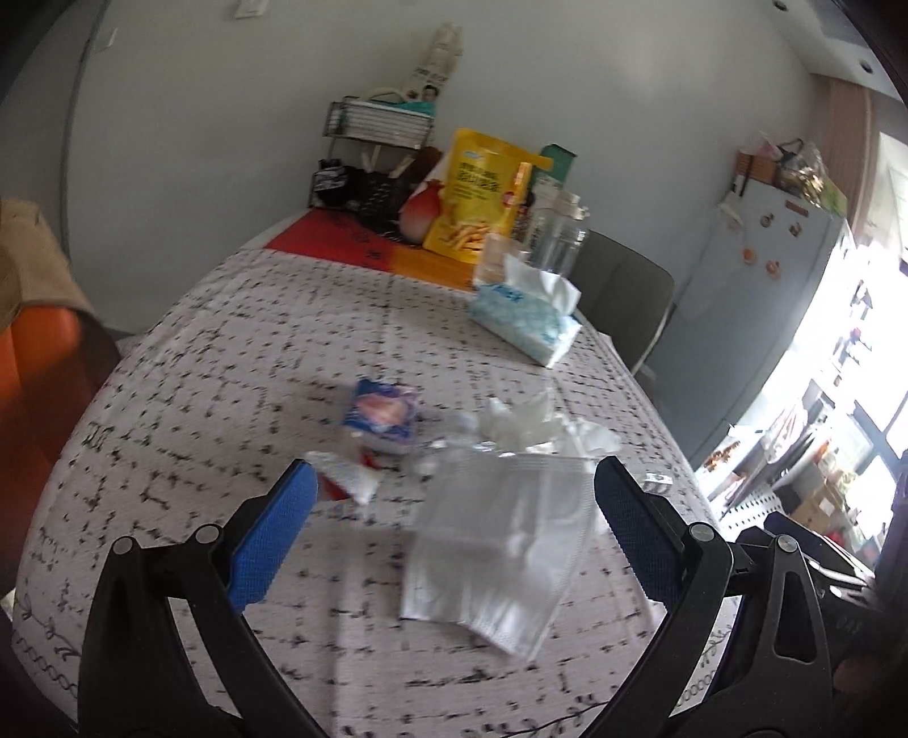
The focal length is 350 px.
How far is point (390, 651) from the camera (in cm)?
14.6
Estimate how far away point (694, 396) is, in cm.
110.9
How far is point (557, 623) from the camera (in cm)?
18.5
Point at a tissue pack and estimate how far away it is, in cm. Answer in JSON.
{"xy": [528, 321], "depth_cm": 47.1}
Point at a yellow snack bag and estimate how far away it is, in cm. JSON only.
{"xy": [487, 180], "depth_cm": 66.8}
